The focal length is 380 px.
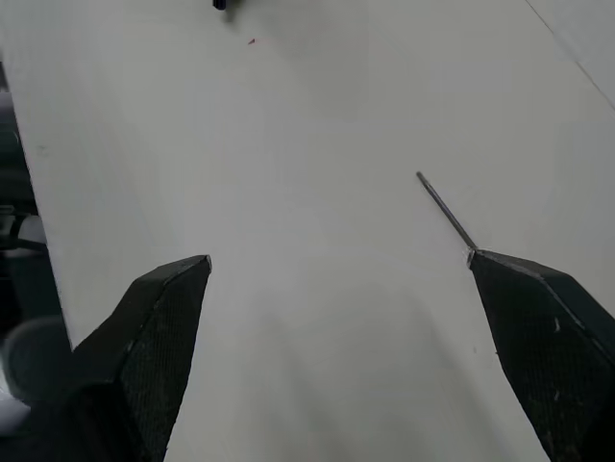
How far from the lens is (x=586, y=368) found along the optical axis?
60 millimetres

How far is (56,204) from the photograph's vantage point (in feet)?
0.740

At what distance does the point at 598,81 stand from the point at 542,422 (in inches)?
12.34

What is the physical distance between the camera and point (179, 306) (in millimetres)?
79

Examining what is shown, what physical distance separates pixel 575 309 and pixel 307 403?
0.414ft

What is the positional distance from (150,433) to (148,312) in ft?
0.068

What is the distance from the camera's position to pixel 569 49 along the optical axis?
292 mm

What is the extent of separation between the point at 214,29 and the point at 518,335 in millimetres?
285

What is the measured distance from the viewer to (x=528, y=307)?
0.075 meters

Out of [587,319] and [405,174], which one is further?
[405,174]

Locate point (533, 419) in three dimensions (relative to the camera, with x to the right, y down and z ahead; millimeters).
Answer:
(45, 37, 74)

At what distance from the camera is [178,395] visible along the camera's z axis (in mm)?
77

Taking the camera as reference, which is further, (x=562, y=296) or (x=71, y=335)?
(x=71, y=335)

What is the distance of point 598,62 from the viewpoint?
28.9 cm

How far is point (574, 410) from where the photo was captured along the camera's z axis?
0.063m

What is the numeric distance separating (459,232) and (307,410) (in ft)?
0.429

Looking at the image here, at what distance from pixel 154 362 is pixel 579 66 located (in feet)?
1.167

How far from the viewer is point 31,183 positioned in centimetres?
23.1

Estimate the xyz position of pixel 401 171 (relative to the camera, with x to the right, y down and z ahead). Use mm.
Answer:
(61, -37, 238)

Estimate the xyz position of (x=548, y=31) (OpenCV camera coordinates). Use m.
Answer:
(0.194, -0.158, 0.297)

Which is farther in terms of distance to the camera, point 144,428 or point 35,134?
point 35,134
